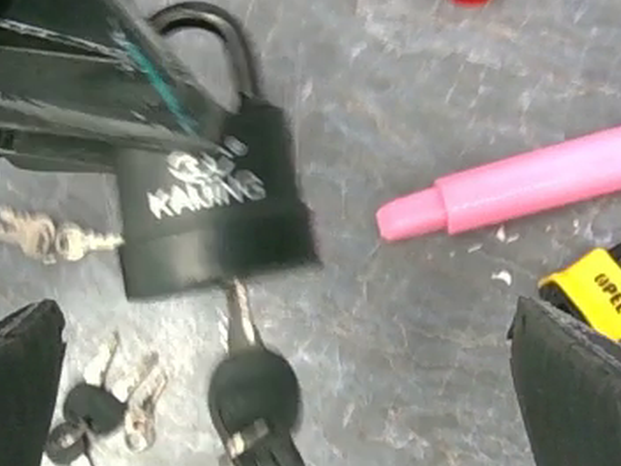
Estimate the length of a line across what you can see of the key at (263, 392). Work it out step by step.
Actual span ~ 2.6 cm
Edges: (208, 395), (298, 391)
Apparent span = sqrt((298 - 208)**2 + (395 - 391)**2) = 90 px
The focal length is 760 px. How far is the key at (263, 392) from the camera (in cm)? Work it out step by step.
Depth = focal length * actual span / apparent span = 760 * 2.6 / 90 = 22.0 cm
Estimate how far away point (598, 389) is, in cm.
10.7
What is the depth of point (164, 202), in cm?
21.5
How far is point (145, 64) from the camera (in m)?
0.217
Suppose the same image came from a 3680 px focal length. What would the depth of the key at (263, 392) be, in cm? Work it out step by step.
Depth = focal length * actual span / apparent span = 3680 * 2.6 / 90 = 106.3 cm
